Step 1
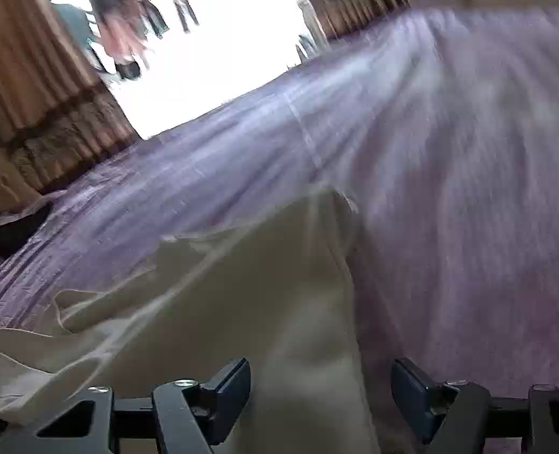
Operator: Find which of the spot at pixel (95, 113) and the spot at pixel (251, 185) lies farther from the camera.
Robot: The spot at pixel (95, 113)
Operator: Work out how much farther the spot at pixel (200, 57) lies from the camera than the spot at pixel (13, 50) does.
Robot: Around 1.01 meters
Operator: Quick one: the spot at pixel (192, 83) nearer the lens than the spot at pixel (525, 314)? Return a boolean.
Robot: False
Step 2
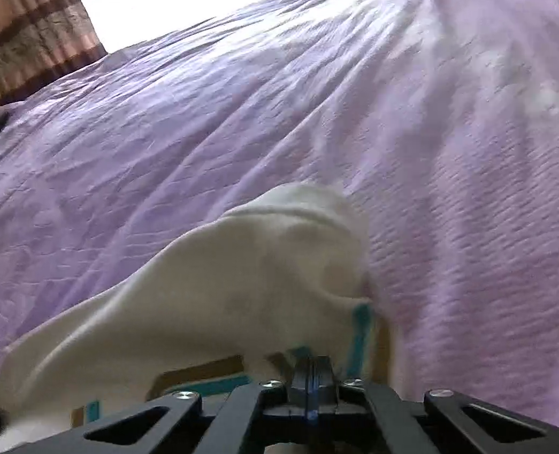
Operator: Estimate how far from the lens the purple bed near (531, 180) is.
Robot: Around 0.19 meters
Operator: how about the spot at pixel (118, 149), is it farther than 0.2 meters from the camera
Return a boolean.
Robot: True
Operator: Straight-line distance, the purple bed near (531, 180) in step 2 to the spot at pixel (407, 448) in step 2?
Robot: Around 0.19 meters
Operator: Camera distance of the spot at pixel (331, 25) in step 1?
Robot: Around 1.68 meters
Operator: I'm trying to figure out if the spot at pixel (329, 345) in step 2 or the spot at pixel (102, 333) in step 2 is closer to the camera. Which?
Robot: The spot at pixel (329, 345) in step 2
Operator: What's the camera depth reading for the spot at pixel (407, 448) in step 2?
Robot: Around 0.06 meters
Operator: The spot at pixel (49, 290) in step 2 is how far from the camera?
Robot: Around 0.28 meters
